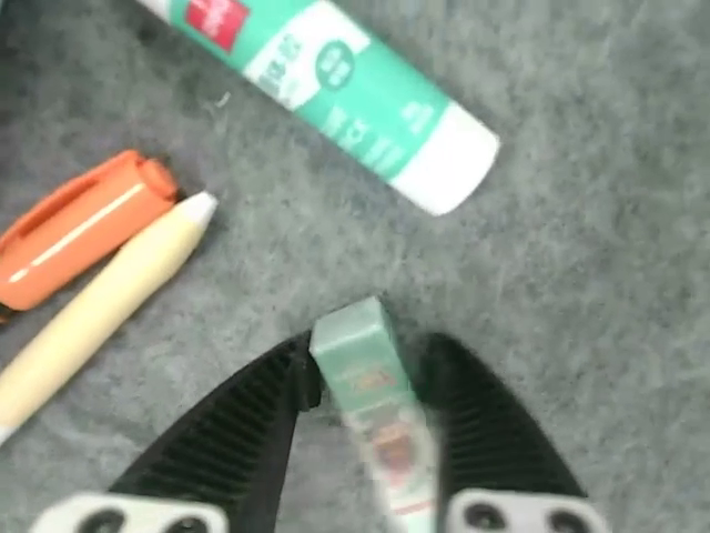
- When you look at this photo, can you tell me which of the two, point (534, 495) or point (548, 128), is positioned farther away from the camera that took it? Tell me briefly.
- Point (548, 128), by depth.
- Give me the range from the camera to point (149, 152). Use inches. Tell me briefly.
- About 4 inches from the camera.
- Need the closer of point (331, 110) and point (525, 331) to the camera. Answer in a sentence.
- Point (331, 110) sits closer.
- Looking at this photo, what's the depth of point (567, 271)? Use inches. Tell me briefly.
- About 5 inches.
